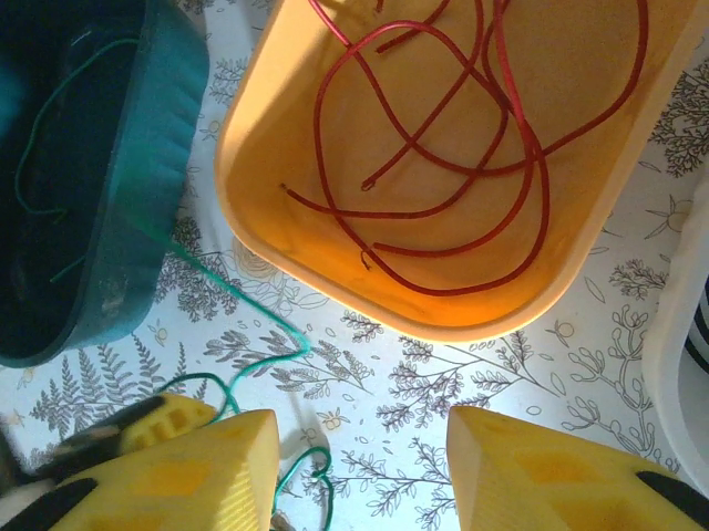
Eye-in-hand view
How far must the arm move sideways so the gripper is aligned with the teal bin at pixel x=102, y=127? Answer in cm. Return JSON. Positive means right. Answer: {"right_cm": -18.4}
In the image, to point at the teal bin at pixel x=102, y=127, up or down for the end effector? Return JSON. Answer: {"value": "up"}
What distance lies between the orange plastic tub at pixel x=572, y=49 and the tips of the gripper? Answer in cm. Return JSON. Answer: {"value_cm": 21.0}
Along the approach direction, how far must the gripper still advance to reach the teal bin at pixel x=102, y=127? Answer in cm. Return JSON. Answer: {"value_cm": 25.4}
